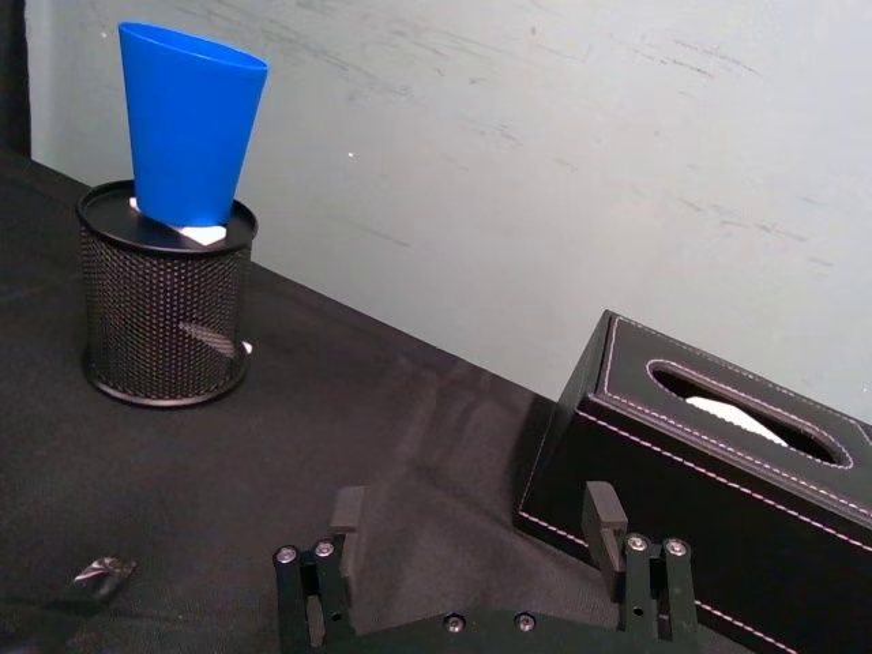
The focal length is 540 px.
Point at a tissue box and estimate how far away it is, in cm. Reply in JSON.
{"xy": [773, 517], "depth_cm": 24.8}
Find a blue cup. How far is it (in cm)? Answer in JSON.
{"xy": [192, 87], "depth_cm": 22.5}
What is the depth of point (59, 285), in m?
0.355
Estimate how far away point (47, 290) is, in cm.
34.6
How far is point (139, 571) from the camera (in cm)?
21.1
